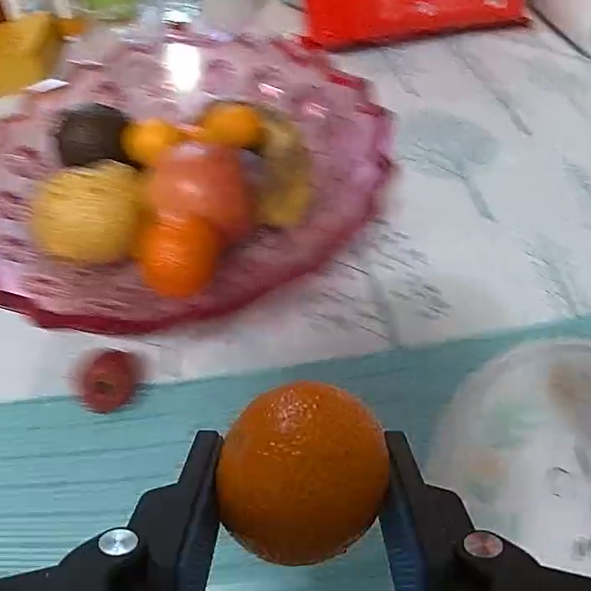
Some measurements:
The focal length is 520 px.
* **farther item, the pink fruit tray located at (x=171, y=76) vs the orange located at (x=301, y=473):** the pink fruit tray
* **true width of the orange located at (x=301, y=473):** 3 centimetres
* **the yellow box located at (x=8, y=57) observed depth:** 42 centimetres
